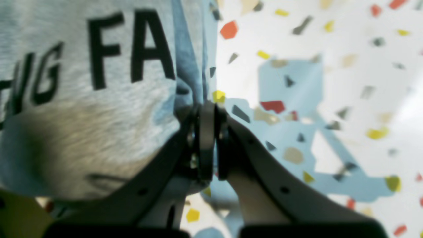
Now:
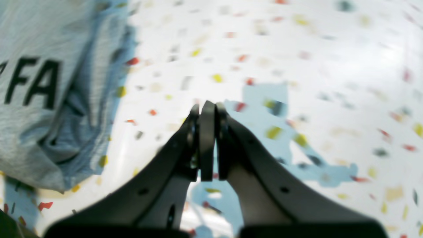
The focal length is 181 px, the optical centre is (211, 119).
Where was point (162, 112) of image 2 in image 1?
hidden
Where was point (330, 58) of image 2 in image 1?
out of view
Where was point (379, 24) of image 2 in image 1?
out of view
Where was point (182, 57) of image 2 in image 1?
[340, 130]
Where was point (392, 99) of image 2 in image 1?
out of view
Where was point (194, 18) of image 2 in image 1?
[384, 79]
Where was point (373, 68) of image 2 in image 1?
out of view
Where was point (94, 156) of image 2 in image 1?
hidden
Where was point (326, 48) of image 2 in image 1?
out of view
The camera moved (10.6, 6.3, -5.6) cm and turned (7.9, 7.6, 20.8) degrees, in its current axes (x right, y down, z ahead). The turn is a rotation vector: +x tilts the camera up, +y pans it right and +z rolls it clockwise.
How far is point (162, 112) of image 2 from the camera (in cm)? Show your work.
Match in image 1: hidden, so can't triangulate
Depth ≈ 19.3 cm
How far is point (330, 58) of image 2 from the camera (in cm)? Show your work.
Match in image 1: out of view, so can't triangulate
Depth ≈ 17.3 cm
